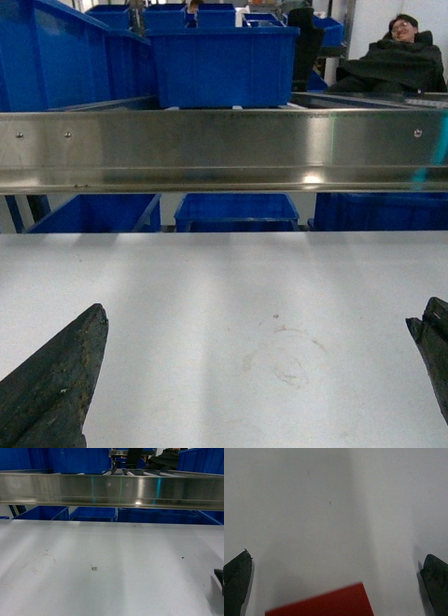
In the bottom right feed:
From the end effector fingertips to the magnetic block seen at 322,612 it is 3 centimetres.
